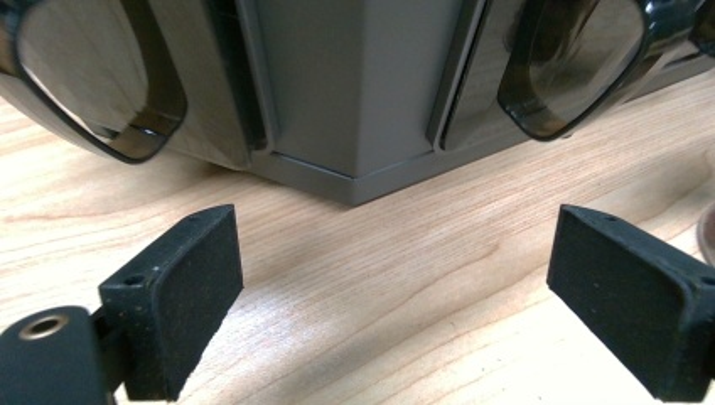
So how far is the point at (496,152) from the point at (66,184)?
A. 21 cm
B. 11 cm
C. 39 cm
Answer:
A.
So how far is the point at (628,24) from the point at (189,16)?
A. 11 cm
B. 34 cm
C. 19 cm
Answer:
A.
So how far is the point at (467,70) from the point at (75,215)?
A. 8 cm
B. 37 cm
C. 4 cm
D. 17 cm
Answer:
D.
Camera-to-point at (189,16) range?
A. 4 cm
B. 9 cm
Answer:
B.
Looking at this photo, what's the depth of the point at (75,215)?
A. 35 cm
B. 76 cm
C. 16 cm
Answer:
C.
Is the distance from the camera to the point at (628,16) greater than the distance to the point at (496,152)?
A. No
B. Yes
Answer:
A.
